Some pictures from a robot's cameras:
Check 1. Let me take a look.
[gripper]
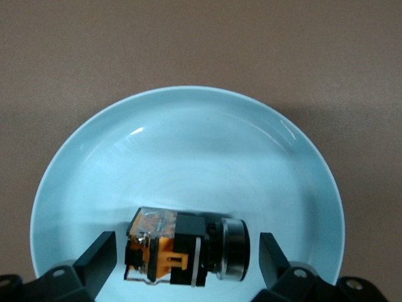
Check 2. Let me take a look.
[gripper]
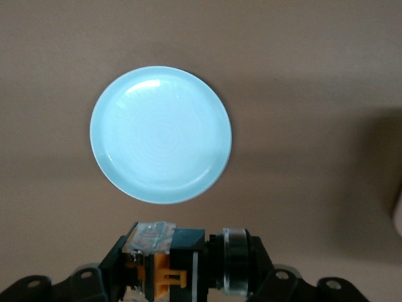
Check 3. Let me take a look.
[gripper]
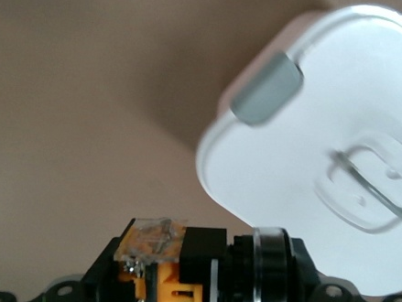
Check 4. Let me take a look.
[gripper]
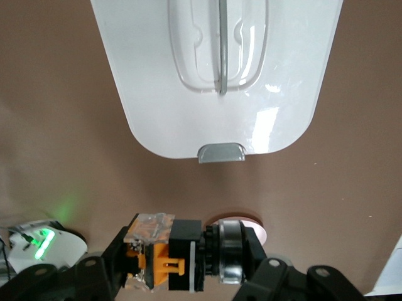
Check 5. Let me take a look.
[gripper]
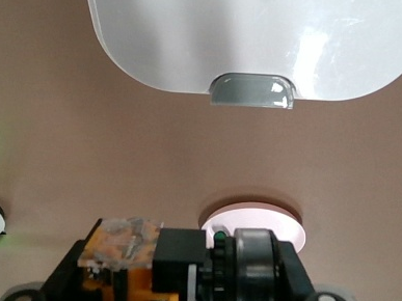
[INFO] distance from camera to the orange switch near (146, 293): 12.9 cm
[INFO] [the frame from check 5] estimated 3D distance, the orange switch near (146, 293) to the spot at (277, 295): 4.3 cm
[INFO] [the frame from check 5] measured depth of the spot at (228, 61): 29.0 cm
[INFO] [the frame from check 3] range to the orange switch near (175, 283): 13.0 cm
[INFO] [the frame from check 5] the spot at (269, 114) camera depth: 52.2 cm
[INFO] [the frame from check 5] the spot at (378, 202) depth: 64.3 cm
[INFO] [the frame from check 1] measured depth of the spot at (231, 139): 14.7 cm
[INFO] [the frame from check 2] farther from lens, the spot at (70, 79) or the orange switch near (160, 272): The spot at (70, 79)
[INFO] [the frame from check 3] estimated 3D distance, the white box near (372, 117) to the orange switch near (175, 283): 25.1 cm
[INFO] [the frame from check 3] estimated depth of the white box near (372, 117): 30.5 cm
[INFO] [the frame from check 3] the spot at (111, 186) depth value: 53.7 cm
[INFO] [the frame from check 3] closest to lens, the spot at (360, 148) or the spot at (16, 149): The spot at (360, 148)
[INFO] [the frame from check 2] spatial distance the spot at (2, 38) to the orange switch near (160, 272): 36.1 cm
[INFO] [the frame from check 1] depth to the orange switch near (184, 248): 12.8 cm
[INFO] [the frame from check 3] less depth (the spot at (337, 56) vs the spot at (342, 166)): The spot at (337, 56)
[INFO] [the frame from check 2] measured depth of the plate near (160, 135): 35.5 cm
